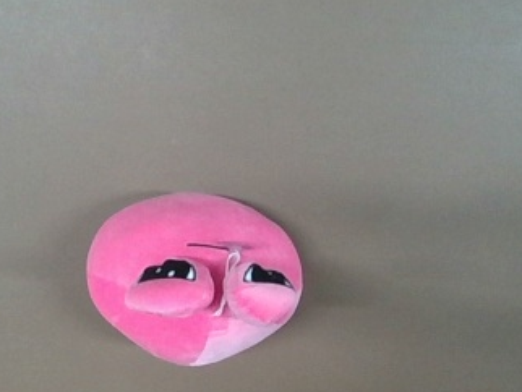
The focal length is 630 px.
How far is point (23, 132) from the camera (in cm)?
58.8
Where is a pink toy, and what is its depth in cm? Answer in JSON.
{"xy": [193, 274], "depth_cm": 44.2}
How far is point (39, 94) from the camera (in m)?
0.579
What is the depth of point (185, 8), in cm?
55.2
